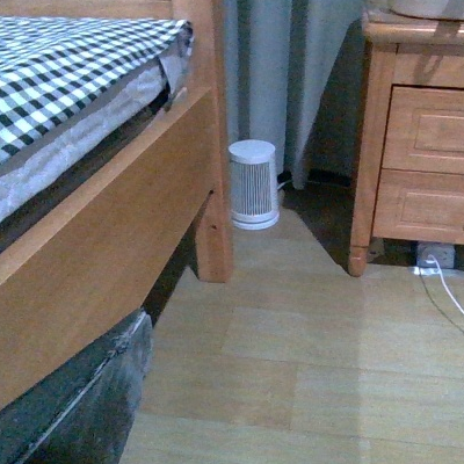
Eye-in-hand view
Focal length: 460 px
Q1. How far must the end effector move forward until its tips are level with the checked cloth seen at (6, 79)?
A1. approximately 273 mm

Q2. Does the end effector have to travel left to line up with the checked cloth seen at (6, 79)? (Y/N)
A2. Y

